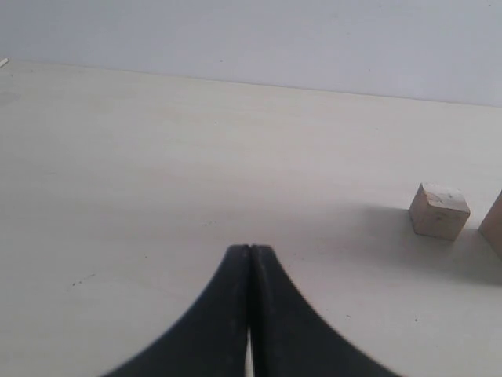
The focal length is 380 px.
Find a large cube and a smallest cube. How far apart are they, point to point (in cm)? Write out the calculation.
Large cube: at (494, 224), depth: about 39.2 cm
Smallest cube: at (438, 210), depth: about 37.7 cm
Offset across the image: about 6.4 cm
Depth offset = 39.2 - 37.7 = 1.5 cm
Straight-line distance = sqrt(offset across the image^2 + depth offset^2) = sqrt(6.4^2 + 1.5^2) = 6.6 cm
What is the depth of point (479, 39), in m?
0.63
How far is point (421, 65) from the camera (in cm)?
66.0
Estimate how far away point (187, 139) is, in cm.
50.3
